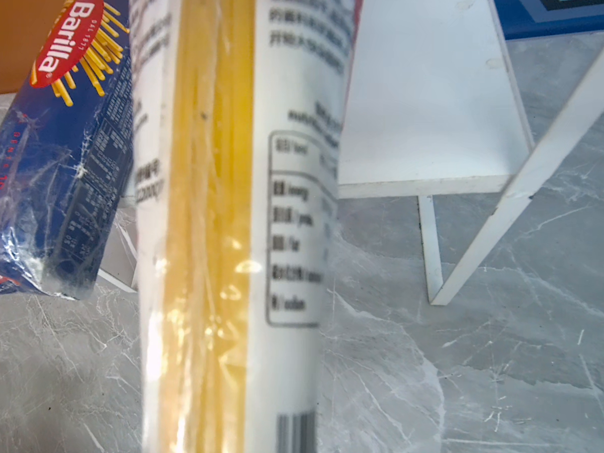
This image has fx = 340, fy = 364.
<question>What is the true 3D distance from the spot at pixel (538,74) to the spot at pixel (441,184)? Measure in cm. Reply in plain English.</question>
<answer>The distance separating the spot at pixel (538,74) and the spot at pixel (441,184) is roughly 31.2 centimeters.</answer>
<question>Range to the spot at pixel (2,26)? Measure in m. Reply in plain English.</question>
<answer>The range from the camera to the spot at pixel (2,26) is 0.450 meters.</answer>
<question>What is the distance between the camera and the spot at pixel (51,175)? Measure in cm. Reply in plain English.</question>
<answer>From the lens, the spot at pixel (51,175) is about 13.8 centimeters away.</answer>
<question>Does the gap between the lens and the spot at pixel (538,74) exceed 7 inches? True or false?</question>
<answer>True</answer>
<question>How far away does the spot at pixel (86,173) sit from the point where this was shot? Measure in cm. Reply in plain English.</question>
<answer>In this image, the depth of the spot at pixel (86,173) is roughly 14.8 centimeters.</answer>
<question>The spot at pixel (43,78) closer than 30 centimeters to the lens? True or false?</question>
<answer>True</answer>
